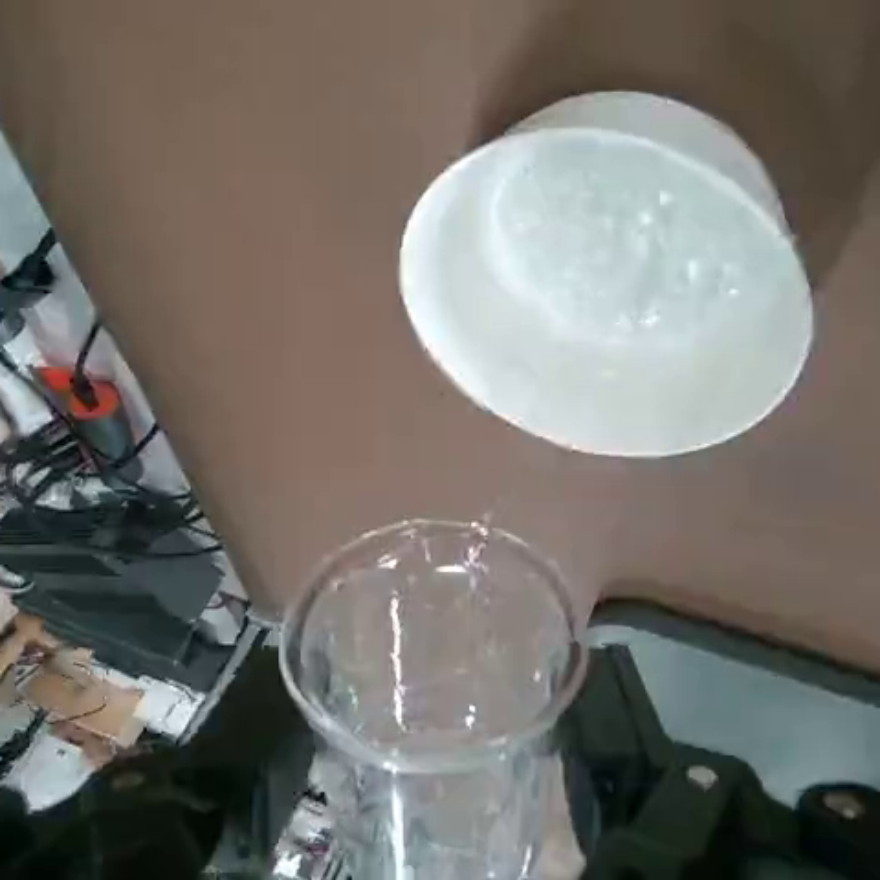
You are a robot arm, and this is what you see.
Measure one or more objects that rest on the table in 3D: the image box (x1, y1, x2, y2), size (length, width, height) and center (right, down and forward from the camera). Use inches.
white plastic bowl: [400, 92, 812, 456], [4.5, 4.5, 1.9], [2.0, -2.0, 8.5] in

